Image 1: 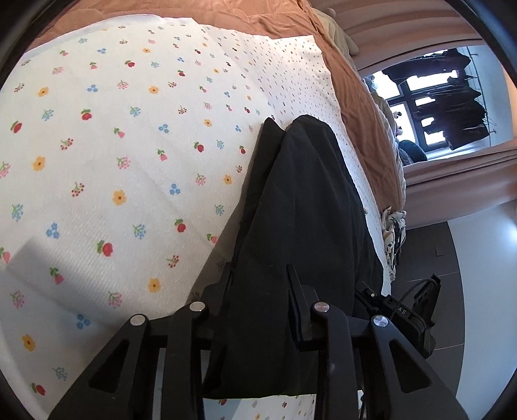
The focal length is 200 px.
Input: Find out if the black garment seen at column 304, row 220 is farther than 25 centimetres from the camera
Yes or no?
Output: No
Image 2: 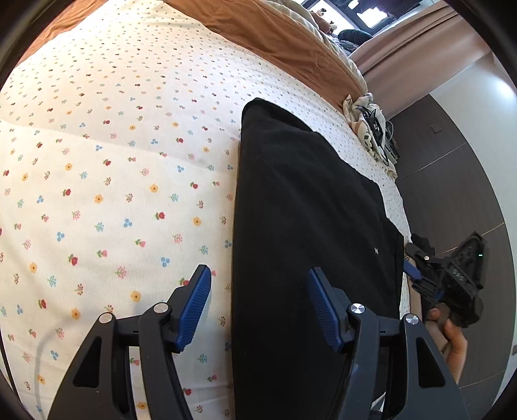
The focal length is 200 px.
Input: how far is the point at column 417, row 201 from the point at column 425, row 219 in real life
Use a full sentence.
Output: The real-world distance between the point at column 425, row 219 and the point at column 417, row 201 is approximately 16.7 centimetres.
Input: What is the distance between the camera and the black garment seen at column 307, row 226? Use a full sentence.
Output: The black garment seen at column 307, row 226 appears at a camera distance of 13.7 centimetres.
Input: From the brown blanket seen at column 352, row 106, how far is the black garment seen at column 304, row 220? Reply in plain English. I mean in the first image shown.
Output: Straight-line distance, the brown blanket seen at column 352, row 106 to the black garment seen at column 304, row 220: 64.4 centimetres.
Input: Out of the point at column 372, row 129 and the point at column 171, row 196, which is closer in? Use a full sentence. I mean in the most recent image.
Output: Of the point at column 171, row 196 and the point at column 372, row 129, the one nearer the lens is the point at column 171, row 196.
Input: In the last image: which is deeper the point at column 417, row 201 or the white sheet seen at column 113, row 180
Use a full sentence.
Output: Of the point at column 417, row 201 and the white sheet seen at column 113, row 180, the camera is farther from the point at column 417, row 201.
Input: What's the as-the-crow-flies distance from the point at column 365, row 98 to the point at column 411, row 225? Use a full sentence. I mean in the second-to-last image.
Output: The Euclidean distance from the point at column 365, row 98 to the point at column 411, row 225 measures 170.6 centimetres.
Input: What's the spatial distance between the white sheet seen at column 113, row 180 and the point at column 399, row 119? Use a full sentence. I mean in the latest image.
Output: Going straight from the white sheet seen at column 113, row 180 to the point at column 399, row 119 covers 210.1 centimetres.
